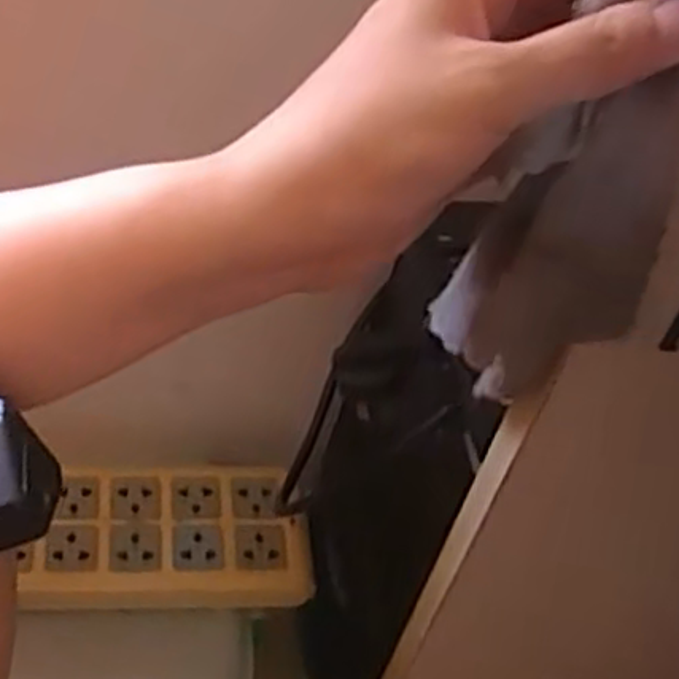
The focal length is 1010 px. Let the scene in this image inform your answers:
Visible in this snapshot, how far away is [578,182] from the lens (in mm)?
302

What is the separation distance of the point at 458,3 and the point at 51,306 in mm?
136

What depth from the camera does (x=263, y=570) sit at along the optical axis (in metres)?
0.661

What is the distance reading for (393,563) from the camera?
2.189ft

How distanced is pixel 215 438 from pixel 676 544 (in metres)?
0.319

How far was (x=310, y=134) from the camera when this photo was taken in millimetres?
259

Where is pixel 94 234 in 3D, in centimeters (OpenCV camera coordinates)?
(-6.6, -2.8, 26.7)

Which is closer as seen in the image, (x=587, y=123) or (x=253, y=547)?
(x=587, y=123)

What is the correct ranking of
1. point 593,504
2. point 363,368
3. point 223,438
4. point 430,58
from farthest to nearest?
point 223,438, point 593,504, point 363,368, point 430,58

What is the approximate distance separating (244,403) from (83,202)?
1.564ft

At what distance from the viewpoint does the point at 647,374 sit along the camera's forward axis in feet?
1.786

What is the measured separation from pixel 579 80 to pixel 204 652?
488 millimetres

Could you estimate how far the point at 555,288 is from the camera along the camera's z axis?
0.324 meters

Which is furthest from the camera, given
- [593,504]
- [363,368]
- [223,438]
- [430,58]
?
[223,438]

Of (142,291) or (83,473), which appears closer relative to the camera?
(142,291)

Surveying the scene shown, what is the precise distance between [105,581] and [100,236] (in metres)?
0.425

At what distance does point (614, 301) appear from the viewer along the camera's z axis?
1.055ft

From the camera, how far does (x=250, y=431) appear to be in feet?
2.441

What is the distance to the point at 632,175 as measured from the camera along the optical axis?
296 millimetres

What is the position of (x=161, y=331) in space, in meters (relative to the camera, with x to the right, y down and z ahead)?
(-0.050, -0.002, 0.281)

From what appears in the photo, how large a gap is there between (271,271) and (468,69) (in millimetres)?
72

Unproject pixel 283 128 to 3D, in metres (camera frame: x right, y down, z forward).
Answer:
(-0.015, -0.055, 0.262)

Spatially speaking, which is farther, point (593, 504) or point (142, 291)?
point (593, 504)
